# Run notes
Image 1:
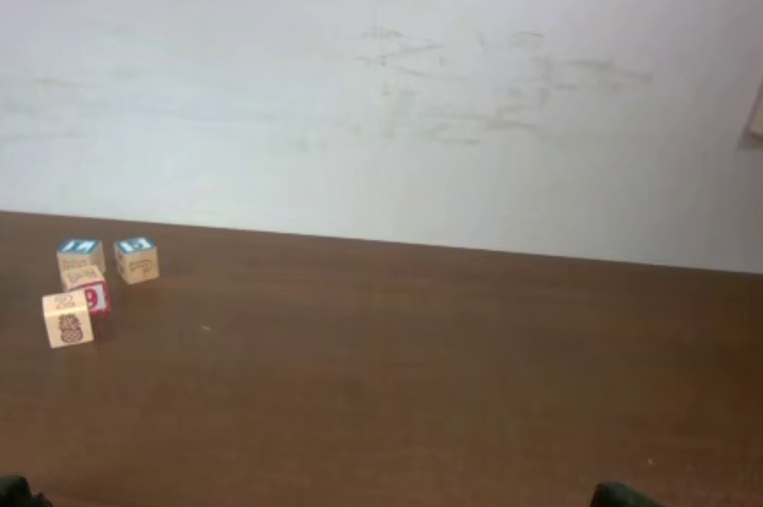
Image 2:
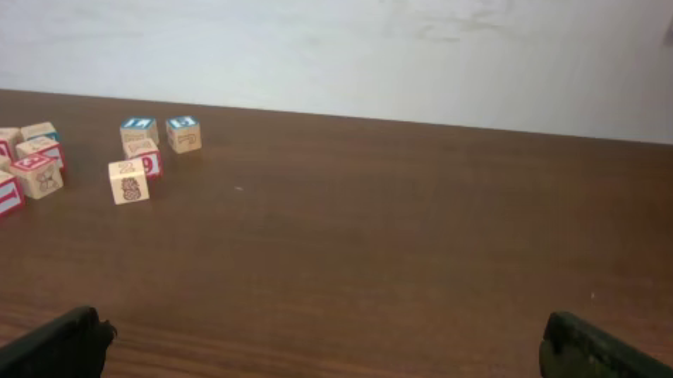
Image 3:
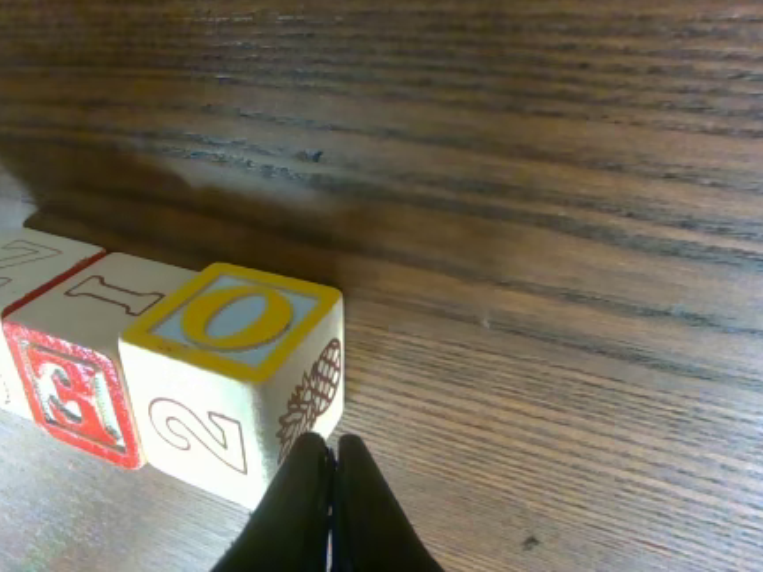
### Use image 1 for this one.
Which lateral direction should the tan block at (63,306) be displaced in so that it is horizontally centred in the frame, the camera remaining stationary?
right

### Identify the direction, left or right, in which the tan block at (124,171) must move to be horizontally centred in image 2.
right

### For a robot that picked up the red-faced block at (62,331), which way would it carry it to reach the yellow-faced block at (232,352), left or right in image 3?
right

